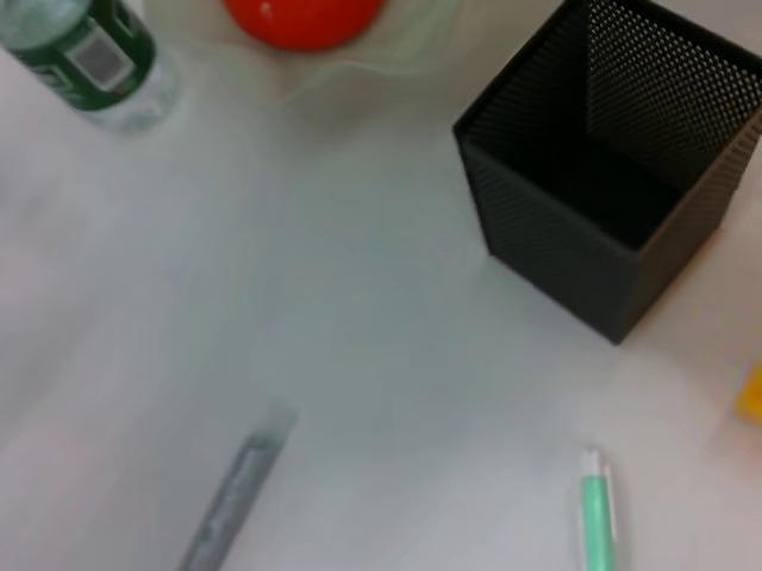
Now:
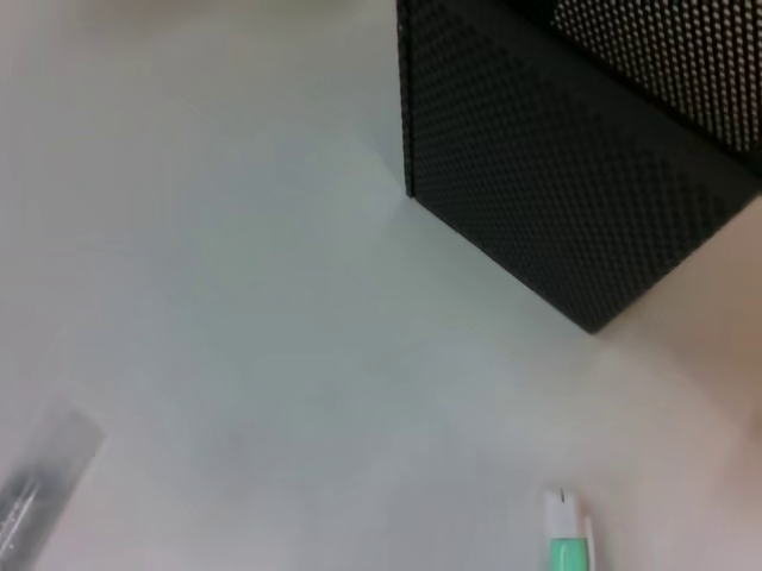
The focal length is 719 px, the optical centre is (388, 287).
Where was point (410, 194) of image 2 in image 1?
[490, 253]
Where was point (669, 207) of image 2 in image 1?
[611, 266]
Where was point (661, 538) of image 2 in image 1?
[661, 481]
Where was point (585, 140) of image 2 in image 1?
[563, 231]
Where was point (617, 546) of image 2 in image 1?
[630, 486]
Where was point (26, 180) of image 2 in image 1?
[250, 254]
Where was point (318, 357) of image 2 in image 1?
[431, 362]
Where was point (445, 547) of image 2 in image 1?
[514, 484]
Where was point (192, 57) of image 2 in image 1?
[349, 170]
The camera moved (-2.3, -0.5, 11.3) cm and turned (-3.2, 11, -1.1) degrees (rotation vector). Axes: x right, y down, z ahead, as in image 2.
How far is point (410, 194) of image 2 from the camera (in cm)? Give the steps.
Same point in image 1: (490, 253)
Lens distortion: small
Corrected for the turn = (490, 253) rotated by (3.2, -11, 1.1) degrees = (352, 214)
Parallax in x = 352 - 410 = -58 px
Pixels from centre = 352 - 388 = -36 px
Depth = (focal length * move right - pixels from centre * move ahead) / parallax = (719 * (-2.3) - (-36) * 11.3) / (-58) = (-1653.7 - (-406.8)) / (-58) = -1246.9 / (-58) = 21.5 cm
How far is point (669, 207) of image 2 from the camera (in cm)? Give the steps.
Same point in image 1: (611, 266)
Lens distortion: small
Corrected for the turn = (611, 266) rotated by (3.2, -11, 1.1) degrees = (468, 230)
Parallax in x = 468 - 669 = -201 px
Pixels from centre = 468 - 388 = 80 px
Depth = (focal length * move right - pixels from centre * move ahead) / parallax = (719 * (-2.3) - 80 * 11.3) / (-201) = (-1653.7 - 904) / (-201) = -2557.7 / (-201) = 12.7 cm
